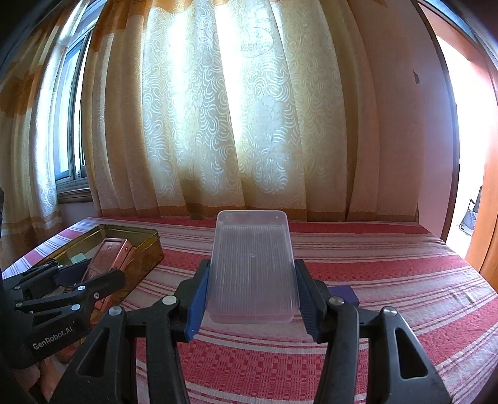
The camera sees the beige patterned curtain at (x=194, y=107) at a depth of 40.3 cm.
